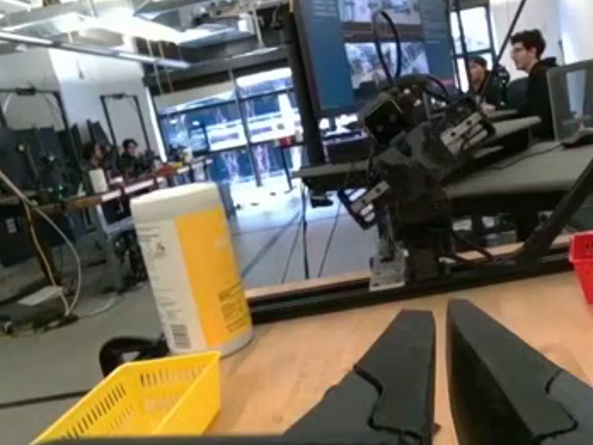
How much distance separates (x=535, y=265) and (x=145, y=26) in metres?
5.054

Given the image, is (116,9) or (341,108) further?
(116,9)

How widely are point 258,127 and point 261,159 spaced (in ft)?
0.953

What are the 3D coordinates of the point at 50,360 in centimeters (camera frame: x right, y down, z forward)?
(-141.8, 80.9, 347.7)

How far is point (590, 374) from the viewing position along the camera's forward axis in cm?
45.5

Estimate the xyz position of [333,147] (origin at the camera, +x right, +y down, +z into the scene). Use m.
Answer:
(0.085, -0.166, 1.226)

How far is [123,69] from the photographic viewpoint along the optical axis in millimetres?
5461

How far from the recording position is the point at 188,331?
0.718 meters

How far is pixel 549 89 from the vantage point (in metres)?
1.838

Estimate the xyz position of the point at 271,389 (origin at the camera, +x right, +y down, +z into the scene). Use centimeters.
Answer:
(-2.4, 17.7, 59.6)

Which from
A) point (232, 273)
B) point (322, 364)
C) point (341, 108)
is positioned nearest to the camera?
point (322, 364)

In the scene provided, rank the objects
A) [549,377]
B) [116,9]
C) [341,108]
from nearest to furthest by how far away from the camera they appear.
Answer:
1. [549,377]
2. [341,108]
3. [116,9]

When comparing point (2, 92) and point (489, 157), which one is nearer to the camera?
point (489, 157)

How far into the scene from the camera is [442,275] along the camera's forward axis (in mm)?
760

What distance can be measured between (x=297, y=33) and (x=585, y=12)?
13.954ft

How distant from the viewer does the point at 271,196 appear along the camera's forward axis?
4984mm

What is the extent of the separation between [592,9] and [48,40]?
15.426 feet

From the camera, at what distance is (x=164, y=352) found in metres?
0.760

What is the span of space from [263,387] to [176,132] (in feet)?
15.698

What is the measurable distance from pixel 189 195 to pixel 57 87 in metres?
5.131

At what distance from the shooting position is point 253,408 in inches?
22.18

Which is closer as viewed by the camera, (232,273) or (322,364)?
(322,364)

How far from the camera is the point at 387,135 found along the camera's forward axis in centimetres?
62.2
